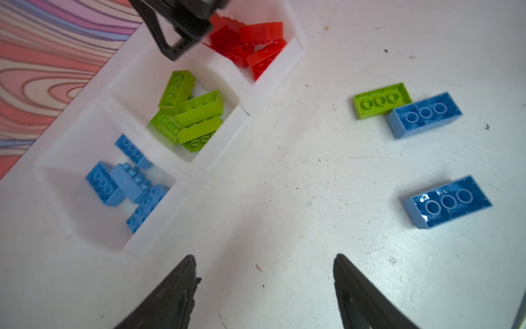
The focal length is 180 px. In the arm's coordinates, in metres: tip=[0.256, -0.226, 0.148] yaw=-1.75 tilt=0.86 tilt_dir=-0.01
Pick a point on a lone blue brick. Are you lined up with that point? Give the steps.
Lone blue brick: pixel (447, 201)
Where the gripper would land if lowered vertically: (286, 251)
Offset right in the image ≈ 0.169 m
Offset up in the image ≈ 0.044 m
Image right, in the arm's axes = (cos(yaw), sin(yaw)) = (cos(-1.75), sin(-1.75)) = (-0.178, -0.984)
Image up, in the arm's axes = (-sin(yaw), cos(yaw)) = (0.984, -0.178)
Move = offset right * image right + offset up * image up = 0.169 * (-0.178, -0.984) + 0.044 * (0.984, -0.178) = (0.013, -0.174) m
New position = tip + move = (0.256, -0.226) + (0.013, -0.174) = (0.269, -0.400) m
Length of the move = sqrt(0.013^2 + (-0.174)^2) = 0.174 m
Lined up (within 0.02 m)? 0.174 >= 0.02, so no
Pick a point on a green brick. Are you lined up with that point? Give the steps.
Green brick: pixel (382, 99)
Where the gripper would land if lowered vertically: (286, 251)
Offset right in the image ≈ 0.137 m
Offset up in the image ≈ 0.172 m
Image right, in the arm's axes = (cos(yaw), sin(yaw)) = (cos(-1.75), sin(-1.75)) = (-0.178, -0.984)
Image up, in the arm's axes = (-sin(yaw), cos(yaw)) = (0.984, -0.178)
Move = offset right * image right + offset up * image up = 0.137 * (-0.178, -0.984) + 0.172 * (0.984, -0.178) = (0.145, -0.165) m
New position = tip + move = (0.256, -0.226) + (0.145, -0.165) = (0.401, -0.391) m
Length of the move = sqrt(0.145^2 + (-0.165)^2) = 0.220 m
Lined up (within 0.02 m)? 0.220 >= 0.02, so no
